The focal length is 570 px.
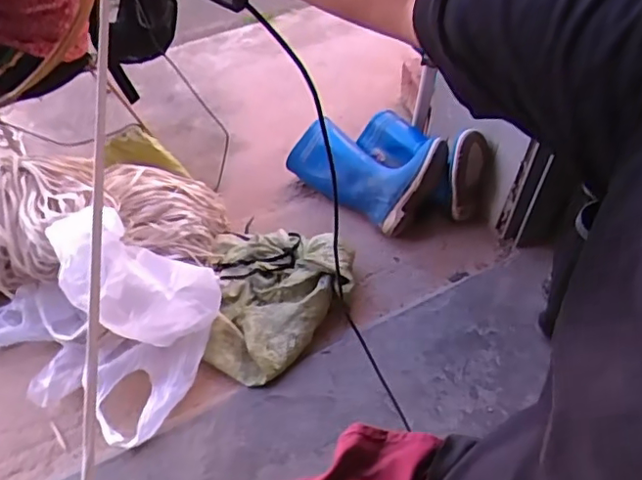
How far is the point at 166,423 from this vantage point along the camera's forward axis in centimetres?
100.3

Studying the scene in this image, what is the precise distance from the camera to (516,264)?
3.626ft

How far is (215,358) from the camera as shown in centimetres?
104.9

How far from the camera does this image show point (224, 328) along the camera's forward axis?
1.07 m

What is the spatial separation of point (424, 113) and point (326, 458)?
742 mm

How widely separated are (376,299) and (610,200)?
81.0 cm

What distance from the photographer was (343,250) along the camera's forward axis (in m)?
1.10

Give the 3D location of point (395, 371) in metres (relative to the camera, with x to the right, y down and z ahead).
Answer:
(0.133, 0.235, 1.014)

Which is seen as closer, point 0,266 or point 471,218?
point 0,266

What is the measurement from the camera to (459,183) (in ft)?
3.57

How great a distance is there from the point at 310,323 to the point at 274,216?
317mm

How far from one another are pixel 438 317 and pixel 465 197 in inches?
9.44

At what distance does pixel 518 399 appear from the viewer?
3.207 ft

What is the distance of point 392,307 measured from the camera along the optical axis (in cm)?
109.9

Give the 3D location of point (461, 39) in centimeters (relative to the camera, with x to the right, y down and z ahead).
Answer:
(8.8, -12.5, 35.5)

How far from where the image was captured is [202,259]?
1156 millimetres

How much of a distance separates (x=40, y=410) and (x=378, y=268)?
2.222 ft

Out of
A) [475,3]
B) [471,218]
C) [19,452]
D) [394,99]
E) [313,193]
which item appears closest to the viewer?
[475,3]

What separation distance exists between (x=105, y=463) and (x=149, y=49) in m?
0.85

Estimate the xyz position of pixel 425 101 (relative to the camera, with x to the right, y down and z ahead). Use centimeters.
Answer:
(22.4, -29.8, 122.1)

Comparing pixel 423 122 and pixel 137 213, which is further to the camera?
pixel 423 122

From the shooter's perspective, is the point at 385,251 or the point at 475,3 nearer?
the point at 475,3

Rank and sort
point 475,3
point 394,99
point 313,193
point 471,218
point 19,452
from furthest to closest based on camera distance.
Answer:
point 394,99 → point 313,193 → point 471,218 → point 19,452 → point 475,3
